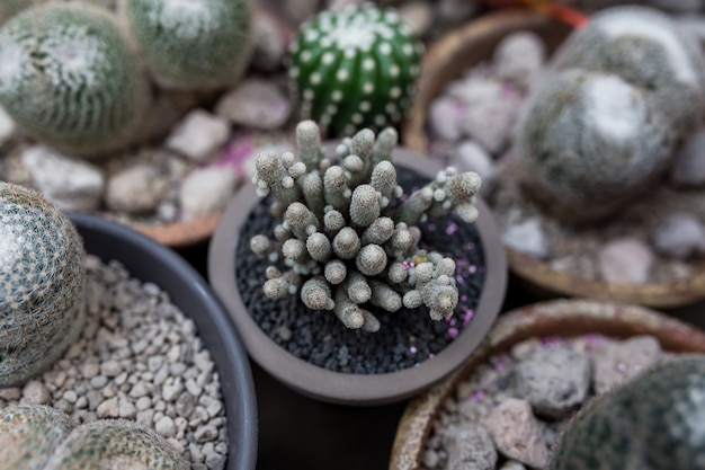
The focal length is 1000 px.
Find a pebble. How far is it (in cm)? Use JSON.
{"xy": [64, 178], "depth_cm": 40.0}
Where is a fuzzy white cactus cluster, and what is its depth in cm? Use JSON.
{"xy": [356, 229], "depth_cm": 33.9}
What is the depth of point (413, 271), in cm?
32.8
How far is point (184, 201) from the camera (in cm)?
41.7
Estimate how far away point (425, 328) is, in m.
0.356
